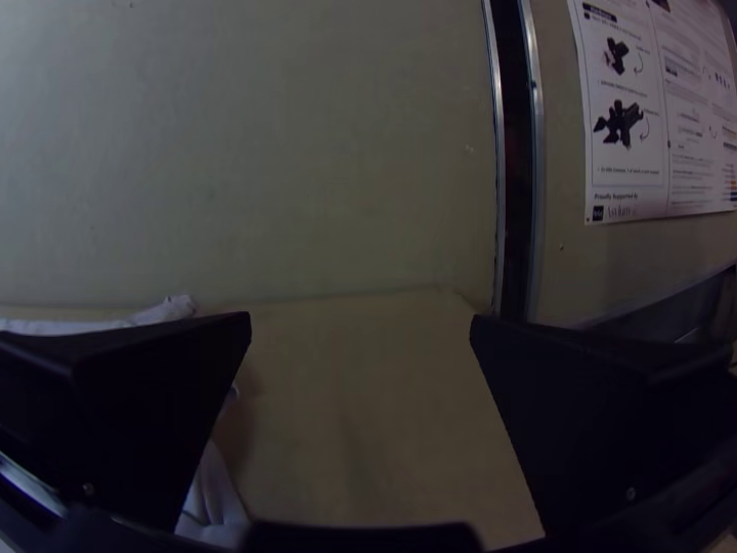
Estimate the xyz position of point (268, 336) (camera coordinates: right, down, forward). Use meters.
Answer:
(-0.130, 0.081, 0.447)

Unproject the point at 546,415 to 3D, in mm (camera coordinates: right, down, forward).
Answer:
(40, 33, 69)

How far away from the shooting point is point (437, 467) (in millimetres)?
235

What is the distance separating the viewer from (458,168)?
569mm

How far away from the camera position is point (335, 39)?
1.552 ft

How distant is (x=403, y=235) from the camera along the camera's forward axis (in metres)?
0.585

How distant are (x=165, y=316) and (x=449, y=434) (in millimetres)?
416

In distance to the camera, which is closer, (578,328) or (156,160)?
(156,160)

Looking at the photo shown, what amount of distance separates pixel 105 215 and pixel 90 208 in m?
0.039

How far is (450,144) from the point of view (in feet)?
1.824

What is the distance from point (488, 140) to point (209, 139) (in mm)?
477

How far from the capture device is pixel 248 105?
48.3cm

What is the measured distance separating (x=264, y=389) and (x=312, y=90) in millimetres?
438

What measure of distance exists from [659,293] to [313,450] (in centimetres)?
102.0

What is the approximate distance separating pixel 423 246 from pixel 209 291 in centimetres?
37.3

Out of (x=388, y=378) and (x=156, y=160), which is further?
(x=156, y=160)

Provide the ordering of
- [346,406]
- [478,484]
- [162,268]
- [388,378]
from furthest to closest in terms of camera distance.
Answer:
1. [162,268]
2. [388,378]
3. [346,406]
4. [478,484]

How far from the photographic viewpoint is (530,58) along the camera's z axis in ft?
1.683

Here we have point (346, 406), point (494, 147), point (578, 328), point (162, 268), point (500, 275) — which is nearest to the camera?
point (346, 406)

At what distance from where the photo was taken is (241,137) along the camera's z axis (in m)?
0.496

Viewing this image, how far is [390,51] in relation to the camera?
49.3 cm

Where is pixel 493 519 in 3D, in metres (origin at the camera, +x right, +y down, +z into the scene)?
(0.081, 0.163, 0.180)

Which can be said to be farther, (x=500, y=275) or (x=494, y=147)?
(x=500, y=275)
